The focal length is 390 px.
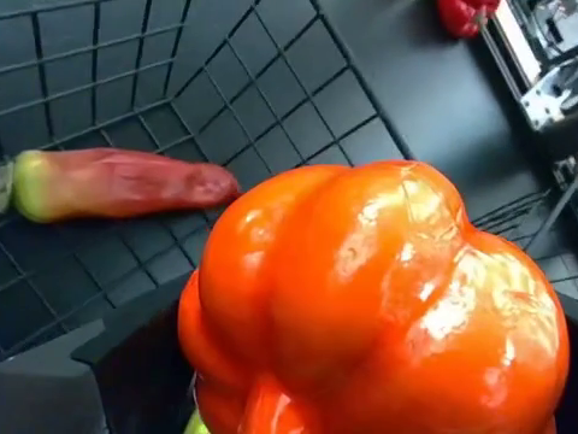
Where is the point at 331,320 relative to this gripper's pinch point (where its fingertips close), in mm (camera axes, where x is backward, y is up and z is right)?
(49, 4, -12)

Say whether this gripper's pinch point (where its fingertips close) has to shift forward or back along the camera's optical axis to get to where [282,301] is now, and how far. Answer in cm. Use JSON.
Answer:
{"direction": "back", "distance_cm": 4.4}

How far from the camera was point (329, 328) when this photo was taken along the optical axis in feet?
0.20

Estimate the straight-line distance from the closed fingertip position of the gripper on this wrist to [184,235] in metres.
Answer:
0.17

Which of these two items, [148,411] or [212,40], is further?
[212,40]

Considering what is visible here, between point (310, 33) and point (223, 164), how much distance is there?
0.17m

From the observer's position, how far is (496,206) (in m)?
0.46

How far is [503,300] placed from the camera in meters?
0.06

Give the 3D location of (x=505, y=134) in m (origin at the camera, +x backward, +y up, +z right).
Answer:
(-0.516, 0.114, 0.299)

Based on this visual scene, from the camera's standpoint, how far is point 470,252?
6.7cm

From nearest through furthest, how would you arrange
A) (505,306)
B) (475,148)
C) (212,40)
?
(505,306)
(212,40)
(475,148)

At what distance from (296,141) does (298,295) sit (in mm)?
272

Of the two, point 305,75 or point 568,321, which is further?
point 305,75

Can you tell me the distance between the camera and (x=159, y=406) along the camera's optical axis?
0.08m

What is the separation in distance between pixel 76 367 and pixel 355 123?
1.121 ft

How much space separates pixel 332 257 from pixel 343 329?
11 millimetres

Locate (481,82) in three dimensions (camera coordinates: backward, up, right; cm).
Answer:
(-51.7, 18.5, 26.4)

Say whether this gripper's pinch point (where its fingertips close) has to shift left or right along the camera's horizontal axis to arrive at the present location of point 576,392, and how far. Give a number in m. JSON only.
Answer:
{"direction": "right", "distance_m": 0.036}

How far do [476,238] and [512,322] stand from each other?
0.66 inches

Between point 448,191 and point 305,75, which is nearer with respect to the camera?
point 448,191

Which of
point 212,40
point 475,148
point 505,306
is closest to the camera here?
point 505,306

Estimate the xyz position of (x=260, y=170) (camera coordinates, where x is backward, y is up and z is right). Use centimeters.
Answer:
(-29.9, 3.5, -2.1)

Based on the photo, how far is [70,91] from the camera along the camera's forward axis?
0.788ft

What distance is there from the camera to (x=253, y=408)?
68 mm

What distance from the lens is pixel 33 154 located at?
197 millimetres

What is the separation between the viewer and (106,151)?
0.21 meters

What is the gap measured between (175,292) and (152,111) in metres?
0.21
